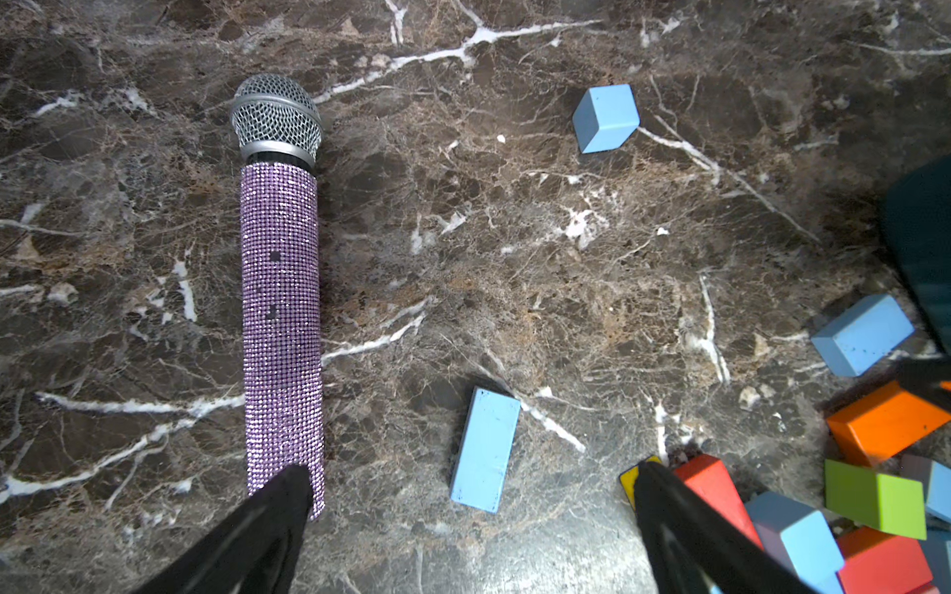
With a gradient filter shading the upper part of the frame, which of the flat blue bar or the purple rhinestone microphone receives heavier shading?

the purple rhinestone microphone

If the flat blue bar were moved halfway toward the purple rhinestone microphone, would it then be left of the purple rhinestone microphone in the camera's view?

no

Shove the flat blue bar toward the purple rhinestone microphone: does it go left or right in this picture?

left

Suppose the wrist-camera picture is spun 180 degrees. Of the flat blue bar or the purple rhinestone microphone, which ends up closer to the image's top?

the flat blue bar

